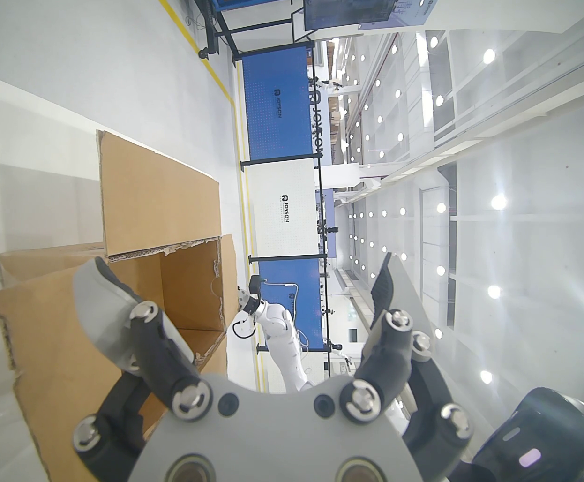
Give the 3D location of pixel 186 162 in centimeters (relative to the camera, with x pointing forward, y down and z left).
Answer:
(177.6, -63.6, 85.5)

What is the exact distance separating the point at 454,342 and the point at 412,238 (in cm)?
241.7

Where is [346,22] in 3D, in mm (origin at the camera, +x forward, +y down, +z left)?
(2181, -2166, -548)

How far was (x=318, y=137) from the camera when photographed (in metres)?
3.026

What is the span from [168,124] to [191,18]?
1.225m

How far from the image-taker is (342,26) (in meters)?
2.524

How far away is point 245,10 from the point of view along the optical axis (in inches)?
92.13

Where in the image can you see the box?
(146, 258)

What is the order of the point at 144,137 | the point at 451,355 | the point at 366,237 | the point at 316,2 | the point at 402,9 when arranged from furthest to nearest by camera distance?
the point at 366,237 → the point at 451,355 → the point at 402,9 → the point at 316,2 → the point at 144,137

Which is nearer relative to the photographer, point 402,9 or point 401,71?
point 402,9

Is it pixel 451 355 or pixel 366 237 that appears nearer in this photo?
pixel 451 355

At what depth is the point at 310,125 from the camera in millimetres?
3008

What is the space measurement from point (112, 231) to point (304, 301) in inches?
128.74

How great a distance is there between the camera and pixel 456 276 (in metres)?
4.567

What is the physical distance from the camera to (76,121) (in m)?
0.313

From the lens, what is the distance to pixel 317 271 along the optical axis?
10.644ft

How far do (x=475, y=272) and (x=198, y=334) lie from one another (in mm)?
5141

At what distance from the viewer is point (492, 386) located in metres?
3.821
